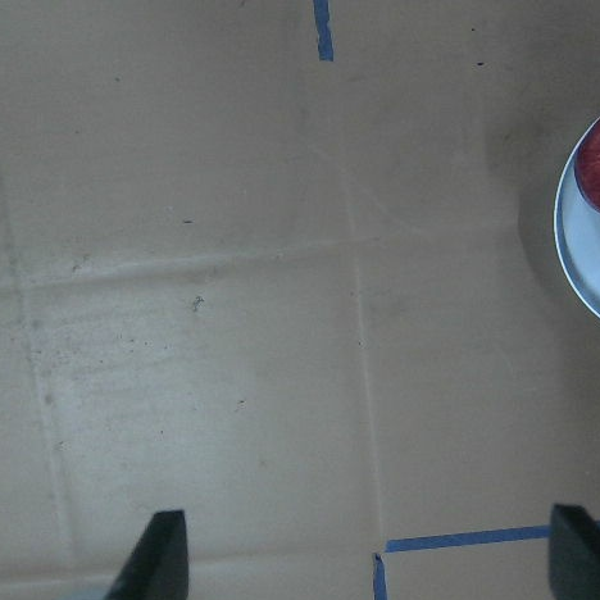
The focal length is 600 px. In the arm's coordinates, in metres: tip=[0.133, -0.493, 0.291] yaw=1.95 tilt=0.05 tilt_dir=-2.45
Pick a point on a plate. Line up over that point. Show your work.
Plate: at (595, 244)
Where the gripper would land: (345, 363)
Offset right in the picture ≈ 0.184 m
Offset up in the picture ≈ 0.085 m
Picture right, in the arm's axes = (cos(yaw), sin(yaw)) = (cos(1.95), sin(1.95)) = (-0.370, 0.929)
Picture up, in the arm's axes = (-sin(yaw), cos(yaw)) = (-0.929, -0.370)
Move = offset right × picture right + offset up × picture up = 0.184 × (-0.370, 0.929) + 0.085 × (-0.929, -0.370) = (-0.147, 0.139) m
New position = tip + move = (0.133, -0.493) + (-0.147, 0.139) = (-0.014, -0.354) m
Length of the move = √((-0.147)² + 0.139²) = 0.202 m
Already lined up (within 0.02 m)? 0.202 ≥ 0.02, so no
